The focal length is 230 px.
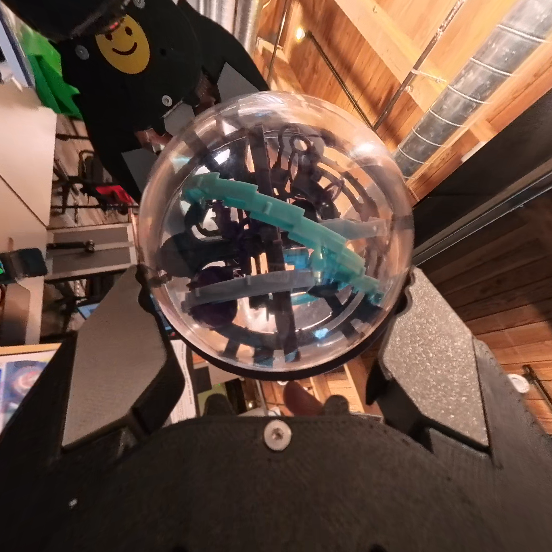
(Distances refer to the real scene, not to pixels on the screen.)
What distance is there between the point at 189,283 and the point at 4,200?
909 mm

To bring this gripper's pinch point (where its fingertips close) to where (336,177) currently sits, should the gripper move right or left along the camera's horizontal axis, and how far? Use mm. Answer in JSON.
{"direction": "right", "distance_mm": 28}

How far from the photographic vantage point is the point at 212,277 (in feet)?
0.34

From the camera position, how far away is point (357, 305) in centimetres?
10.7

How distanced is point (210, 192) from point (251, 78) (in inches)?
4.30

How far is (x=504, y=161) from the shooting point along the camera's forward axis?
1074 millimetres

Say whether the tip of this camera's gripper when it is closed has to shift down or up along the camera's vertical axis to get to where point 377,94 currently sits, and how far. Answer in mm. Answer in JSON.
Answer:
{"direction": "up", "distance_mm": 1998}

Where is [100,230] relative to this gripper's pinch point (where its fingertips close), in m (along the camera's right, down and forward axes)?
(-0.759, -0.184, 0.849)

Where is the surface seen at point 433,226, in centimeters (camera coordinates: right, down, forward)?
(104.7, -33.2, 154.3)

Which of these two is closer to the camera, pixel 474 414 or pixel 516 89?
pixel 474 414

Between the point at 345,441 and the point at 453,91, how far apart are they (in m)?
1.81

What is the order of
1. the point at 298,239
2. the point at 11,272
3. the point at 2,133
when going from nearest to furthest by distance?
the point at 298,239 < the point at 11,272 < the point at 2,133

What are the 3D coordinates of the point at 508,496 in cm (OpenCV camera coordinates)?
(4.5, 4.3, 4.5)

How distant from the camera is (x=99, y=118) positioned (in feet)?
0.46

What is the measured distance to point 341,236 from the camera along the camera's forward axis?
0.329 ft

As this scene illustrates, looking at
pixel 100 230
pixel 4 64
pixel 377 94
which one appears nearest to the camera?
pixel 4 64

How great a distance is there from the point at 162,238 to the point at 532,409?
2.75 metres

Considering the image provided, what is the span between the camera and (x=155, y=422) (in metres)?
0.06

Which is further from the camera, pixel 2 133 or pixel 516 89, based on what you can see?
pixel 516 89

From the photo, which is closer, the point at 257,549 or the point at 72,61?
the point at 257,549

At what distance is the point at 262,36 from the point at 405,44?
3511mm

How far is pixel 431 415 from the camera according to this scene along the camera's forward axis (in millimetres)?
57

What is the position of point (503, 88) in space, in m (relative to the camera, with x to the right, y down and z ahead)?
(1.130, -0.934, 1.151)

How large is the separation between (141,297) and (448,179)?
1.38 meters

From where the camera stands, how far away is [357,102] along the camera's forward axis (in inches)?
111.95

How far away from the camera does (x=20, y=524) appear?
0.135ft

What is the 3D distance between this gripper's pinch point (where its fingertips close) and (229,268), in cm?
5.4
